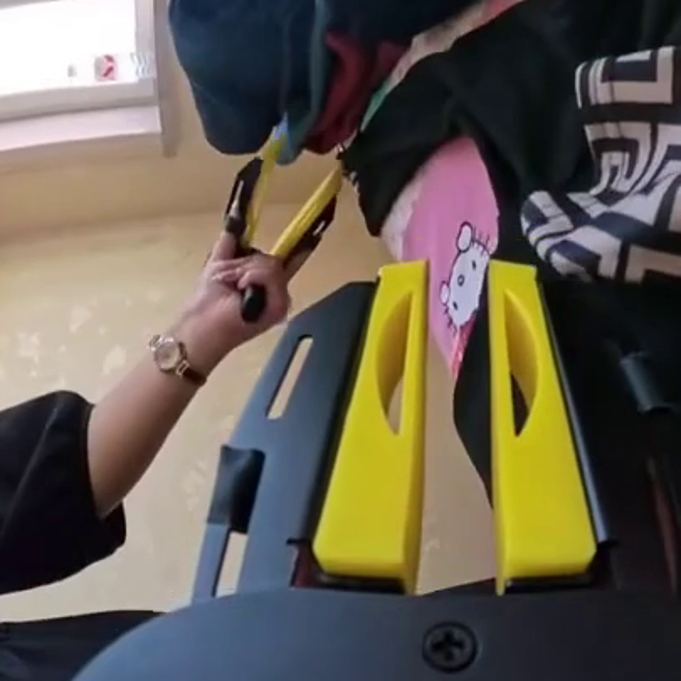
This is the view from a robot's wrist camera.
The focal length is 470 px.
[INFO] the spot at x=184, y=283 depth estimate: 149 centimeters
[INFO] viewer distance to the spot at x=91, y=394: 124 centimeters
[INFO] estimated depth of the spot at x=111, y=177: 145 centimeters
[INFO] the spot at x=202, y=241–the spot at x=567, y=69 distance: 153 centimeters
